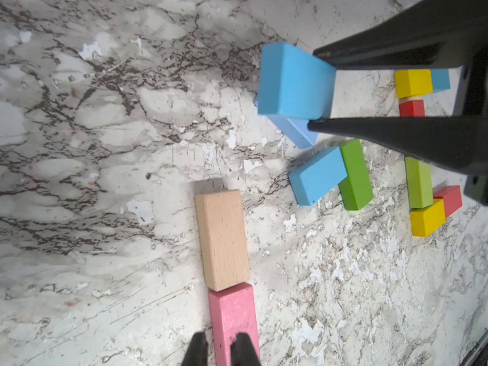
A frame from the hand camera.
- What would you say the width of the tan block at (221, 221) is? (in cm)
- 3.2 centimetres
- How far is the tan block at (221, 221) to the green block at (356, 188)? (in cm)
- 14.9 centimetres
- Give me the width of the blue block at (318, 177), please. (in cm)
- 3.3 centimetres
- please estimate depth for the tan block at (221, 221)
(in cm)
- 17.2 centimetres
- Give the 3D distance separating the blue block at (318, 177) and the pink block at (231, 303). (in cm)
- 12.2 centimetres
